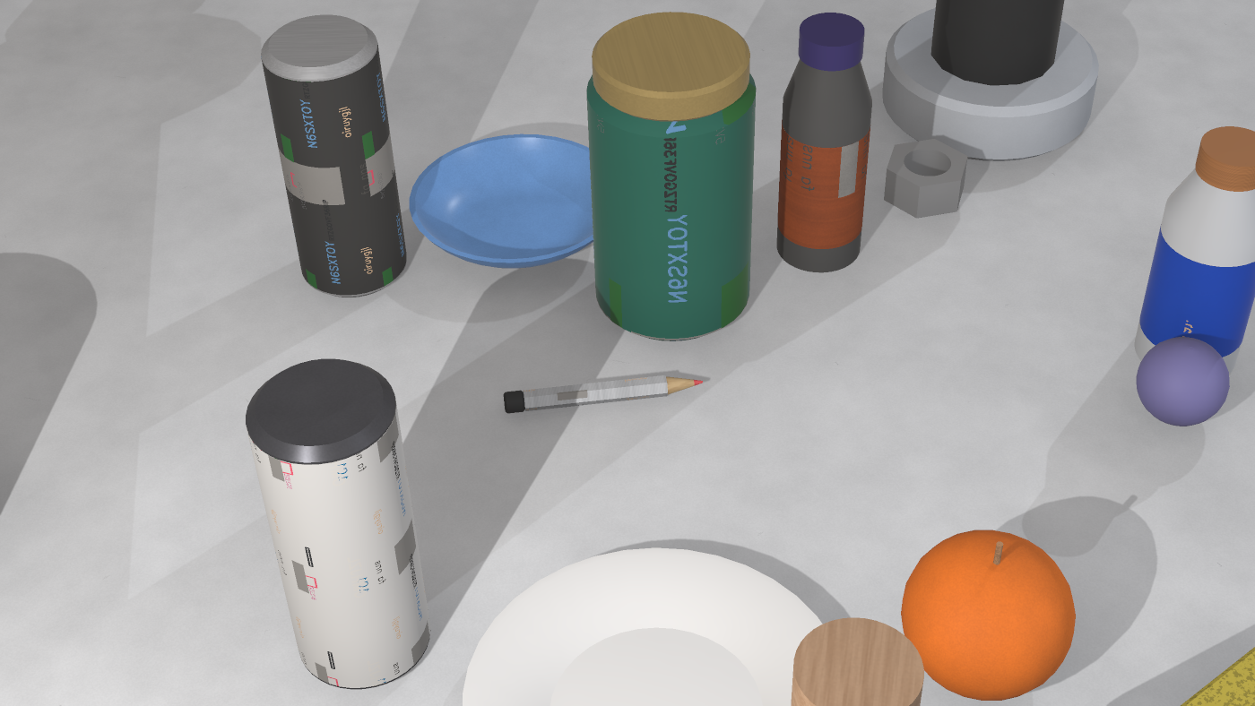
Give the depth of the nut at (925, 178) relative to the camera. Give it in centimeters. Round it.
approx. 90 centimetres

the can at (336, 153) further than 40 centimetres from cam
yes

What distance is the bottle at (1206, 251) from the camera at? Give it in centimeters. Round it.
approx. 76 centimetres

does the spot at (466, 521) exceed 200 centimetres in distance from the camera
no

